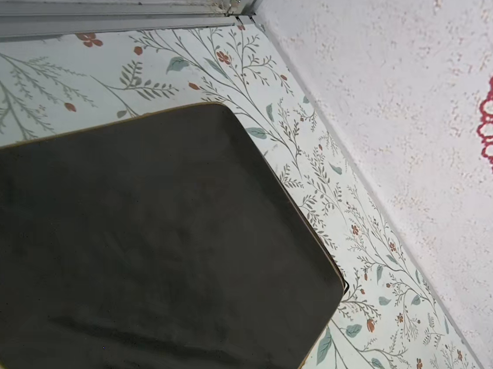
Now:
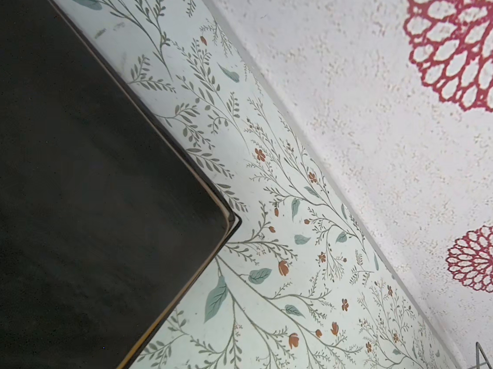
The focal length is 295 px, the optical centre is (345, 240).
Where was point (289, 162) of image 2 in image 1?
[374, 234]
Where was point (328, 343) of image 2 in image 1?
out of view
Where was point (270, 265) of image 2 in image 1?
[361, 321]
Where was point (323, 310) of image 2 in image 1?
[401, 366]
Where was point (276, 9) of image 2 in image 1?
[372, 120]
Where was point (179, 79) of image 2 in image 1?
[306, 177]
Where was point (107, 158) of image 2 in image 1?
[280, 244]
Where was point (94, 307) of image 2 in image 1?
[272, 346]
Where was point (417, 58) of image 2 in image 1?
[489, 153]
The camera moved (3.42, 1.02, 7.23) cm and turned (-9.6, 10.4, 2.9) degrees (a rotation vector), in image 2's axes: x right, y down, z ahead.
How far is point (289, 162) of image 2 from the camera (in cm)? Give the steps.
Same point in image 1: (374, 234)
Lens distortion: small, but non-square pixels can throw off triangulation
Estimated depth ≈ 38.9 cm
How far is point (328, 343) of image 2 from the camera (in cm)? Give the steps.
Same point in image 1: out of view, so can't triangulate
Estimated depth ≈ 36.0 cm
